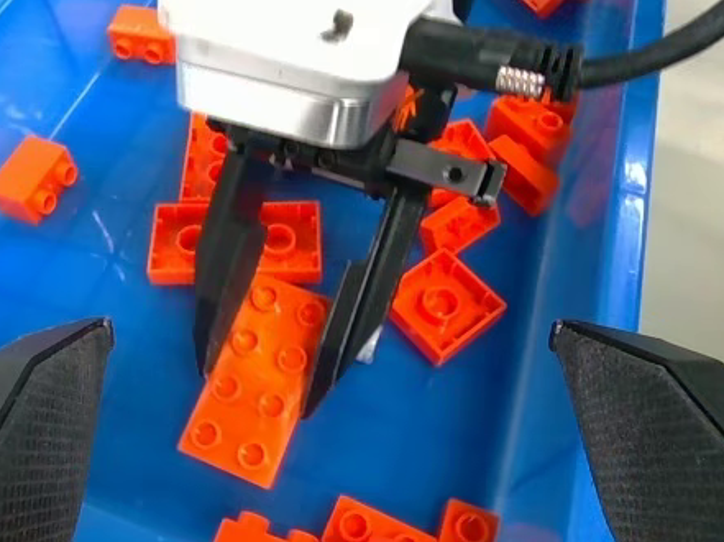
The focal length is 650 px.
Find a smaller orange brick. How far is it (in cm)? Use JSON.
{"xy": [32, 179], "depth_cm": 23.7}
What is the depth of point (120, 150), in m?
0.262
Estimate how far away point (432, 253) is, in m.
0.225
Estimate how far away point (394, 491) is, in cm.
19.3
